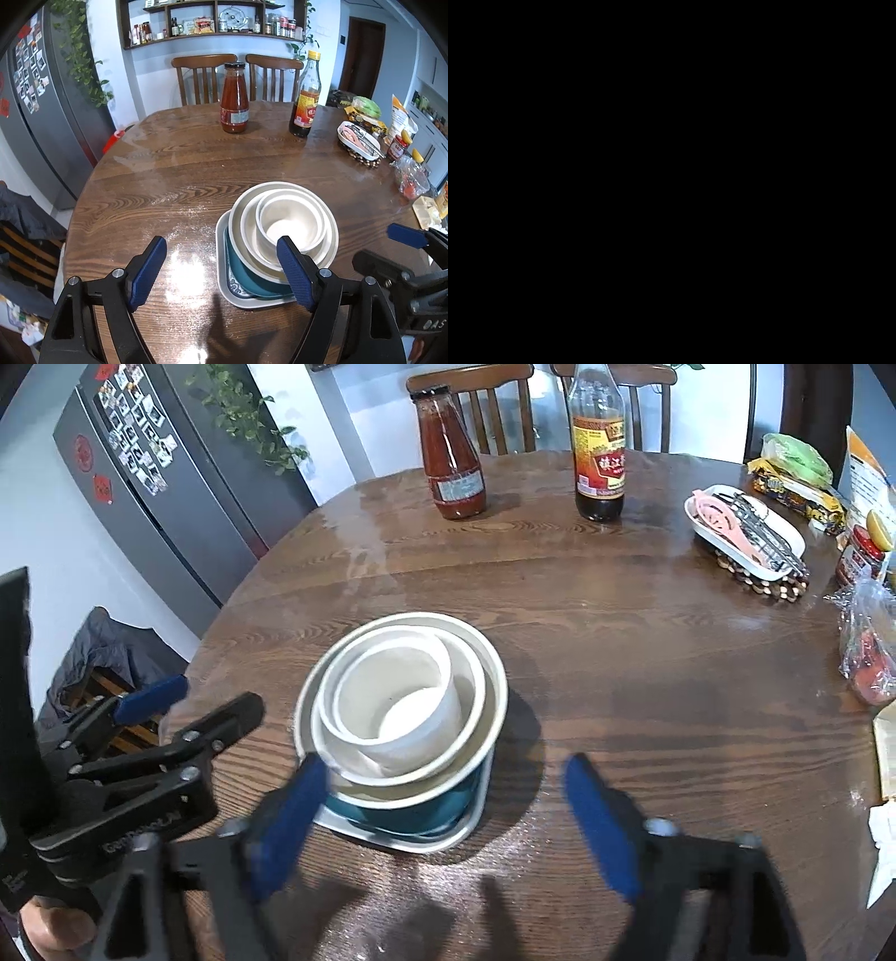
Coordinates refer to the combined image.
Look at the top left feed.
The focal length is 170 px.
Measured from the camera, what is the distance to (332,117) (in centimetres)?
53.4

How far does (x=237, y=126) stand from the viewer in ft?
1.350

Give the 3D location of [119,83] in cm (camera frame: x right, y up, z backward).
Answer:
(-73.4, 77.0, -89.2)

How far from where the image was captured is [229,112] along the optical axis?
14.95 inches

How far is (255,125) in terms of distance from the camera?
45.9 cm

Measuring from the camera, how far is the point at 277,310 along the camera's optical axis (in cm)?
18.2

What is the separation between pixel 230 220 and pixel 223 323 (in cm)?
13.8

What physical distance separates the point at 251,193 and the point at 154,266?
161 mm

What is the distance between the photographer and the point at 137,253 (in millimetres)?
236

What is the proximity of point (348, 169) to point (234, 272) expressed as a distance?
0.372 meters

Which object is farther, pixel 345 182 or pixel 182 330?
pixel 345 182

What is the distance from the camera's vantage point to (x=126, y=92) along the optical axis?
0.961m

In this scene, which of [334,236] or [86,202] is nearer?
[334,236]

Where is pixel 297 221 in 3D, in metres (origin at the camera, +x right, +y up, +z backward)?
(0.104, -0.042, -0.220)

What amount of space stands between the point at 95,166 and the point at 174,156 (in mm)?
234

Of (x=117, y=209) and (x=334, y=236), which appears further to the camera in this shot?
(x=117, y=209)

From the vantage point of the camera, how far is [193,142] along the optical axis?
40.9 centimetres
